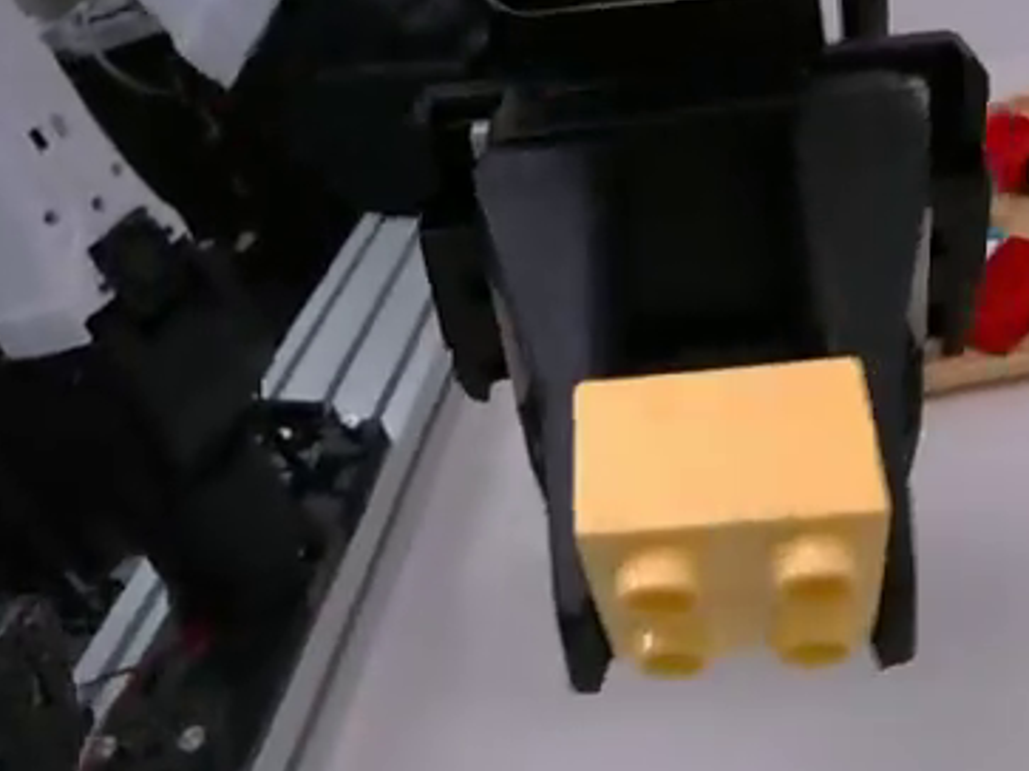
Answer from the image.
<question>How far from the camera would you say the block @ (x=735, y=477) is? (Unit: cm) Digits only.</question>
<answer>11.4</answer>
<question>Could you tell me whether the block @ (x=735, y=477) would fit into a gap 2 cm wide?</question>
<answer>Nope</answer>
